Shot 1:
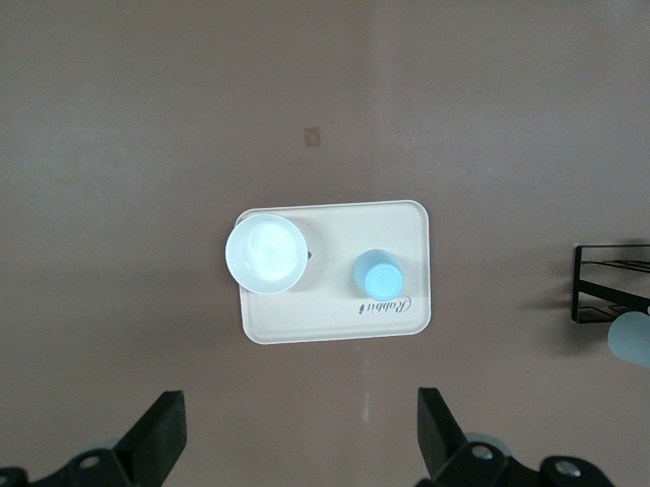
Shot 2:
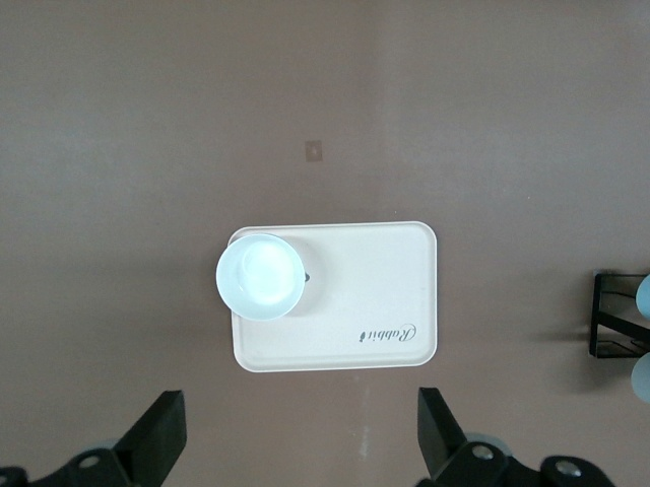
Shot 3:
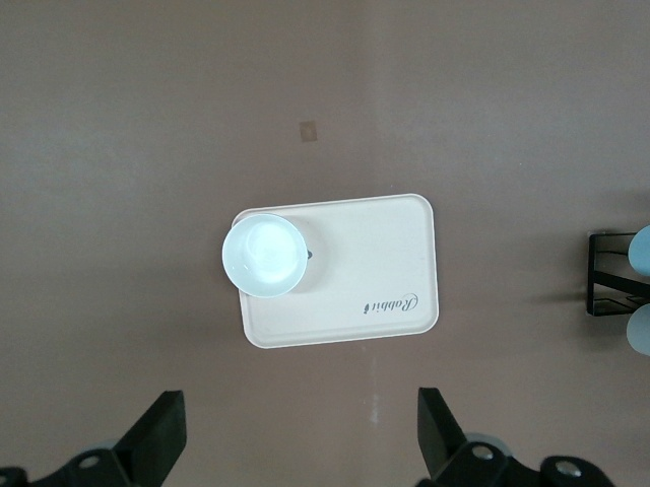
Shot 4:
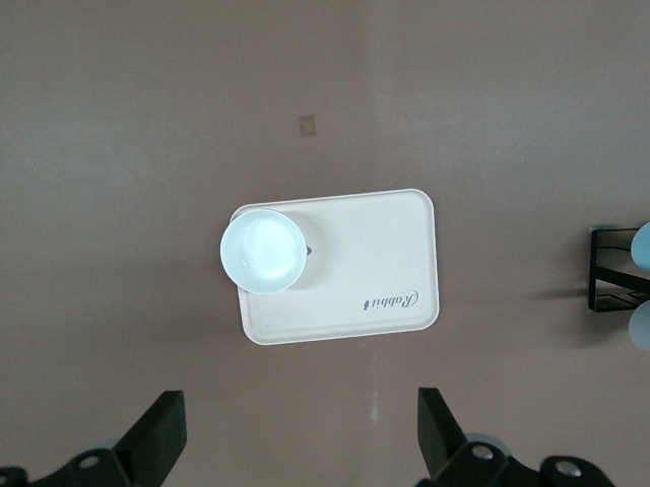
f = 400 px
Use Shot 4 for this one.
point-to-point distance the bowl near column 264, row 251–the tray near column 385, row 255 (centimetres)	18
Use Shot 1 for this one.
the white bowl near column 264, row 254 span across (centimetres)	12
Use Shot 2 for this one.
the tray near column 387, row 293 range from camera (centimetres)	59
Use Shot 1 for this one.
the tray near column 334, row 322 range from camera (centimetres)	65
